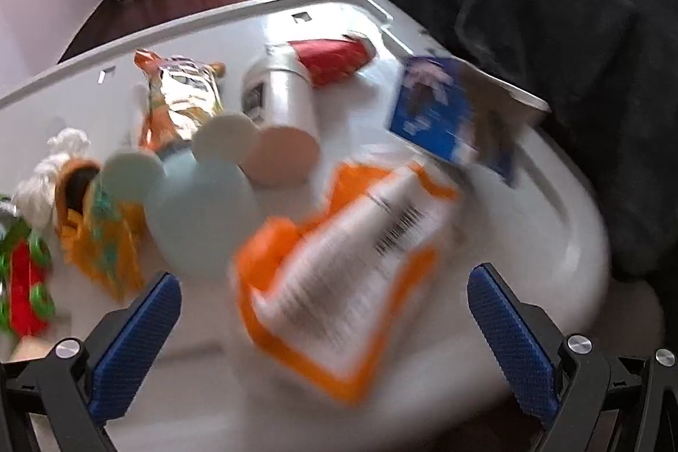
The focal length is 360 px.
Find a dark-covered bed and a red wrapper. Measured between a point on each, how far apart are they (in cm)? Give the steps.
Dark-covered bed: at (582, 4), depth: about 17.9 cm
Red wrapper: at (333, 57), depth: about 25.6 cm
Gap in the image plane: about 17.7 cm
Depth gap = 25.6 - 17.9 = 7.7 cm
Straight-line distance = sqrt(gap in the image plane^2 + depth gap^2) = sqrt(17.7^2 + 7.7^2) = 19.3 cm
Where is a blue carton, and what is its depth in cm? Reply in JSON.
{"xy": [437, 114], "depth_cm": 16.2}
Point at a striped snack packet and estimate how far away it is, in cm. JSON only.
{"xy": [183, 97], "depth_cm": 20.9}
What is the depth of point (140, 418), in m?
0.119
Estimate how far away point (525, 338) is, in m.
0.068
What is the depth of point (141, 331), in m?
0.079
